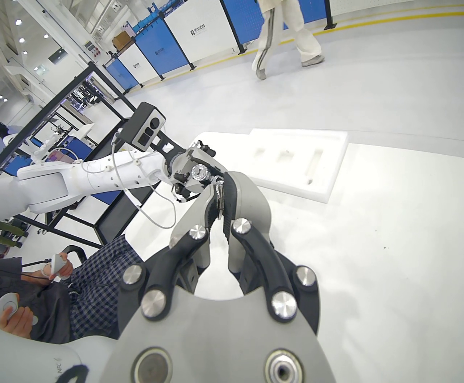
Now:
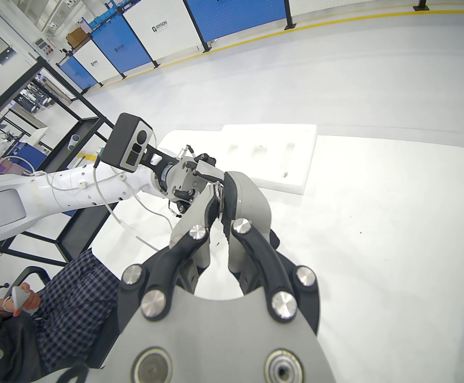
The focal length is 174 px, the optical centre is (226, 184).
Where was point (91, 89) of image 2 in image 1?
[133, 89]
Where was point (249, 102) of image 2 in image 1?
[280, 104]
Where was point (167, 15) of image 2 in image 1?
[205, 19]
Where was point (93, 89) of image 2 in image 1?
[134, 89]
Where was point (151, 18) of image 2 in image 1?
[190, 22]
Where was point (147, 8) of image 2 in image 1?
[187, 12]
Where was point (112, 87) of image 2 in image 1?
[151, 88]
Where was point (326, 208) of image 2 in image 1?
[350, 219]
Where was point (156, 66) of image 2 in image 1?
[192, 68]
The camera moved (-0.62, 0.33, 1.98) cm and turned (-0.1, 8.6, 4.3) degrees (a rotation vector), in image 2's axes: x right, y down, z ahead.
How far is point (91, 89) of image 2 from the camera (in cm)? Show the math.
In image 1: (133, 89)
Lens distortion: too large to triangulate
Depth ≈ 469.2 cm
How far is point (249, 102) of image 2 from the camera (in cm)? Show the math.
In image 1: (280, 104)
Lens distortion: small
Without the rotation = (280, 104) rotated by (0.1, -8.6, -4.3) degrees = (247, 103)
Parallax in x = 247 - 249 = -2 px, too small to triangulate
Depth ≈ 169.3 cm
